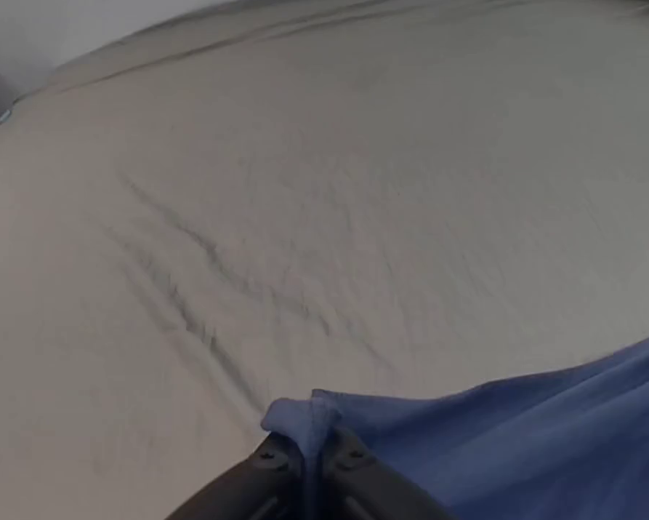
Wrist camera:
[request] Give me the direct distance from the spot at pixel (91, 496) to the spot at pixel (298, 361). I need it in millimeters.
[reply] I get 162 mm.
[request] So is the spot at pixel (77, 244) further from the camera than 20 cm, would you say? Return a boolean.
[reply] true
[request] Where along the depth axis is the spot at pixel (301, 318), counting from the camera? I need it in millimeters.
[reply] About 280 mm.
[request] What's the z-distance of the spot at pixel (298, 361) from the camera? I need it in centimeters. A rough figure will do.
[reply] Its depth is about 26 cm.
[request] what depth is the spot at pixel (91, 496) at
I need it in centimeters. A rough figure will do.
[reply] Roughly 20 cm.
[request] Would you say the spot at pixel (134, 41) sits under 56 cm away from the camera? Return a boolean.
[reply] false
